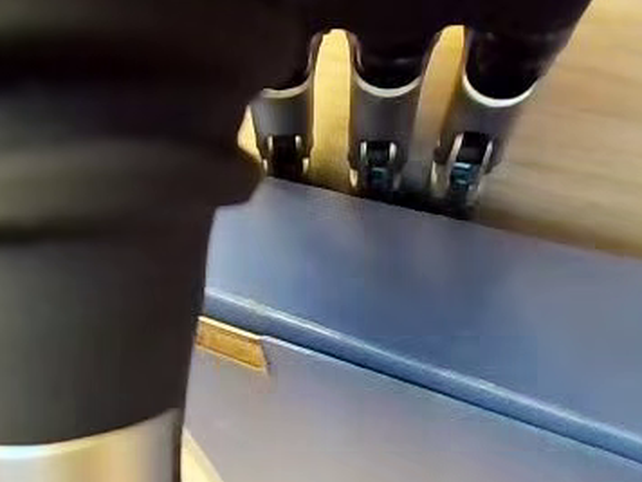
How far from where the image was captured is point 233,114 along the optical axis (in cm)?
6.4

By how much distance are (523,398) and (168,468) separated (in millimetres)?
75

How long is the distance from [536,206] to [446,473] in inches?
2.76

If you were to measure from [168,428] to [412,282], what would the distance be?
0.085 meters

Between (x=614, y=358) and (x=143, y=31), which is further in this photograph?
(x=614, y=358)

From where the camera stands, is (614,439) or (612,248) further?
(612,248)

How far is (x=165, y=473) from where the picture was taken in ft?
0.213

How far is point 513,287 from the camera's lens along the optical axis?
0.134m

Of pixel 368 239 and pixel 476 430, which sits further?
pixel 368 239

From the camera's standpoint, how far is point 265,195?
0.539 feet

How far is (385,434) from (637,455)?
0.054 metres

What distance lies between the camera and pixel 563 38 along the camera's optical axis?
0.315 feet

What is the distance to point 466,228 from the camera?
15.4cm

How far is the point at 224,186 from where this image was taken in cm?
6.5

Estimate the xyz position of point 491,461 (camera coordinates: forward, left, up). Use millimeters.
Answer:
(121, -39, -51)

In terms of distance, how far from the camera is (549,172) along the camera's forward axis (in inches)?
5.22

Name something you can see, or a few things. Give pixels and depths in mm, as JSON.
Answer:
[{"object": "blue folder", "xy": [540, 454], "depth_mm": 111}]

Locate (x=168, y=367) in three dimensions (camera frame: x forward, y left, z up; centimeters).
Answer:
(6.5, 1.9, -1.6)
